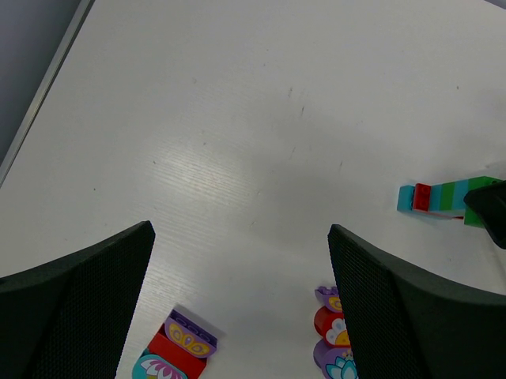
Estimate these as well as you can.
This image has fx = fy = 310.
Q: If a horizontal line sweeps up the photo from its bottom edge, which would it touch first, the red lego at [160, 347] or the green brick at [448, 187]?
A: the red lego
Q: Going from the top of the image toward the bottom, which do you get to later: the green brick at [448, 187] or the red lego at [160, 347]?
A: the red lego
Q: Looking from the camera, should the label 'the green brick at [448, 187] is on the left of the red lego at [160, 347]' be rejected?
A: yes
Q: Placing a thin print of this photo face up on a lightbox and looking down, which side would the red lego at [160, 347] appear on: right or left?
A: left
